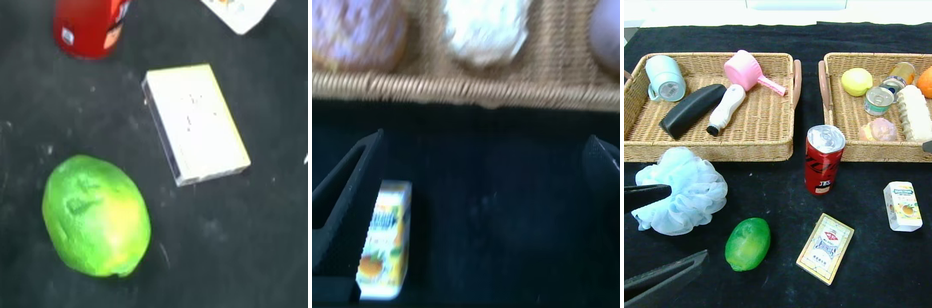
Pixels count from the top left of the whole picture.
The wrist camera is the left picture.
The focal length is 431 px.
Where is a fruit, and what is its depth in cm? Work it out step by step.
Position in the image: (95, 217)
Endpoints: (96, 158), (96, 276)
Apparent size = 276 - 158 = 118 px
True size: about 7.3 cm
Distance from the camera = focal length * true size / apparent size = 431 * 7.3 / 118 = 26.7 cm
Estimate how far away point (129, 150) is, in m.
0.344
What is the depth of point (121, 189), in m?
0.267
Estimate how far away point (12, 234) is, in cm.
29.4
